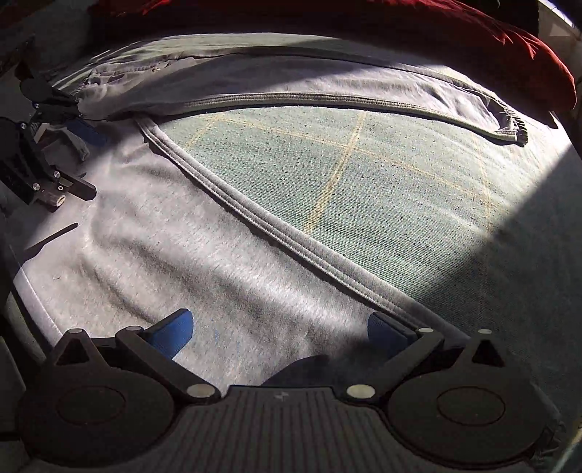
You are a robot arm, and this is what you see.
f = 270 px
Find the green blanket. Give the pixel, then the depth in meters. Format: JSON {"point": [382, 189], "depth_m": 0.226}
